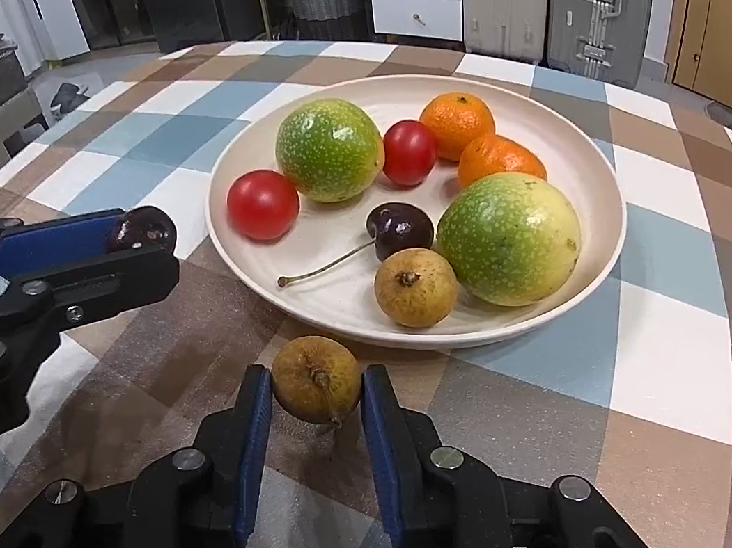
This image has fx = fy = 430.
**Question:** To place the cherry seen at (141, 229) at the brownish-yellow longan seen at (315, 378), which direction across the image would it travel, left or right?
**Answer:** right

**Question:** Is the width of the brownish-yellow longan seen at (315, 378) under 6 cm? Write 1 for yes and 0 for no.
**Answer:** 1

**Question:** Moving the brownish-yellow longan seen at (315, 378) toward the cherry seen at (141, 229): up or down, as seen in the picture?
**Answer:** up

